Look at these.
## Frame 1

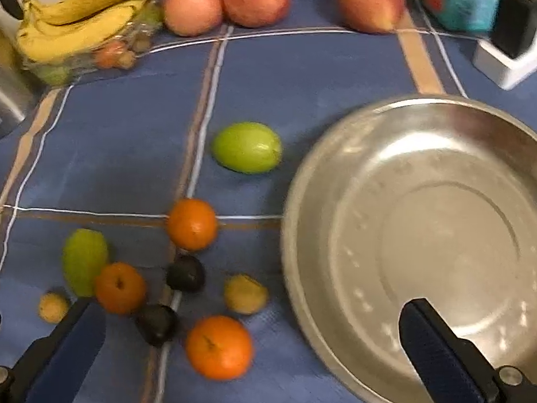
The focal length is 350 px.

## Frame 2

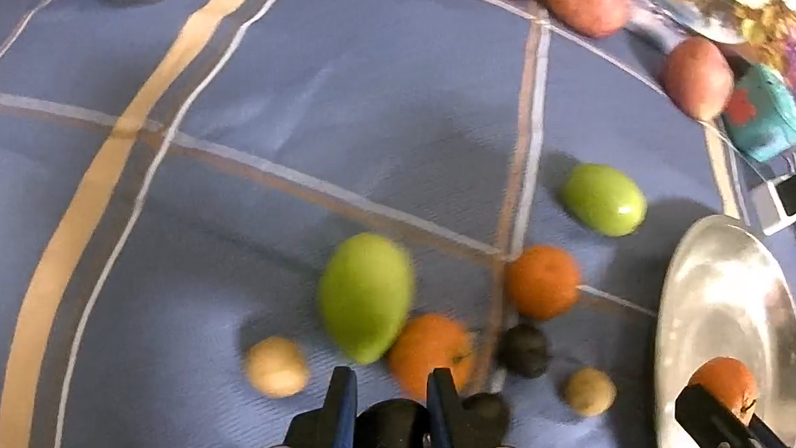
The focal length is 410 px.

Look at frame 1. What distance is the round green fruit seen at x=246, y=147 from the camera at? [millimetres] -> 249 millimetres.
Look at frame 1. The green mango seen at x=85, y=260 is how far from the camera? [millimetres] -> 230 millimetres.
